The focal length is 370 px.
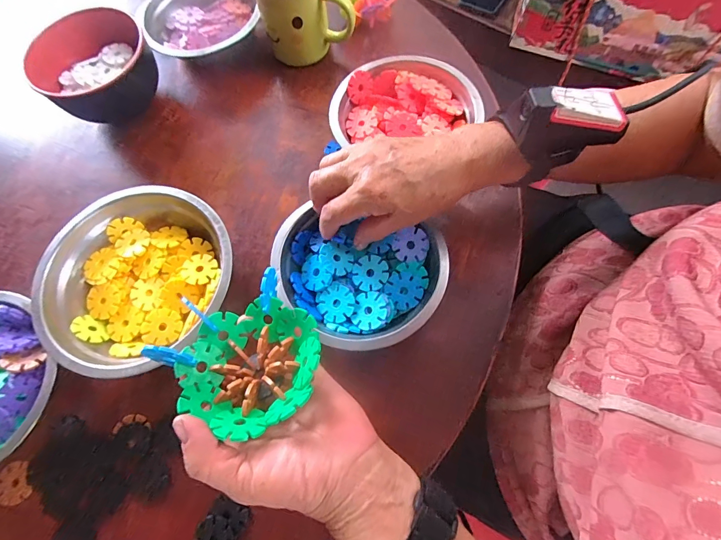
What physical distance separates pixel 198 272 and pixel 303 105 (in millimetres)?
226

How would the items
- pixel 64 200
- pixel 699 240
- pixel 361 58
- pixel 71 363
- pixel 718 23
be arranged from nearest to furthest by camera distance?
pixel 699 240 → pixel 71 363 → pixel 64 200 → pixel 361 58 → pixel 718 23

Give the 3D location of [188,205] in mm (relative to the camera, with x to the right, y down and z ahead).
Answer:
(-158, -59, 340)

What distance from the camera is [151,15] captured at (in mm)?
416

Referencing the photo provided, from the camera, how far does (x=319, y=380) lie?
0.849ft

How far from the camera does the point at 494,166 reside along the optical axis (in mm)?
271

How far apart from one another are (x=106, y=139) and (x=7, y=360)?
252 millimetres

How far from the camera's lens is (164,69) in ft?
1.478

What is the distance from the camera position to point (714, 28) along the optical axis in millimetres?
557

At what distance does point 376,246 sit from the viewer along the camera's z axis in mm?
326

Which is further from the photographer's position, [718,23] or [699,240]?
[718,23]

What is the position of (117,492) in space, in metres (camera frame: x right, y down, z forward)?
(-0.194, 0.178, 0.297)

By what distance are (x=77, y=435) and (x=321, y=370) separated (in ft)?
0.733

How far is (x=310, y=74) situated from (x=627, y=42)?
54.3cm

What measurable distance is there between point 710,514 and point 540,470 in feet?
0.493

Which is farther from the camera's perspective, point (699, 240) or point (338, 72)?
point (338, 72)

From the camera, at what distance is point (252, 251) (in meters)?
0.366

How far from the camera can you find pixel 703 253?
20.6cm

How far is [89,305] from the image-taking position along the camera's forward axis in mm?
334

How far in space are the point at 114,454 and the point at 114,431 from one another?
0.018m

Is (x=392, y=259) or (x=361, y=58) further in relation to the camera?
(x=361, y=58)

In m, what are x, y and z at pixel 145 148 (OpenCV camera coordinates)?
(-0.241, -0.136, 0.417)

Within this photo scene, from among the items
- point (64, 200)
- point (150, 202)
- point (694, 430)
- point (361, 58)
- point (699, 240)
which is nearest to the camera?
point (694, 430)
